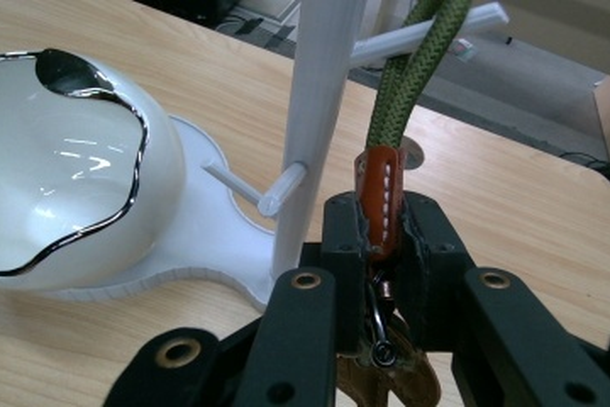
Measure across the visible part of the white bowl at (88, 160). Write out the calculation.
Actual span ≈ 12.0 cm
Edges: (87, 58), (87, 284)
Apparent span = 284 − 58 = 226 px
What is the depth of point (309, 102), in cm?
13.5
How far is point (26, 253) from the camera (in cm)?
22.4
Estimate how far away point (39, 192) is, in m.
0.248
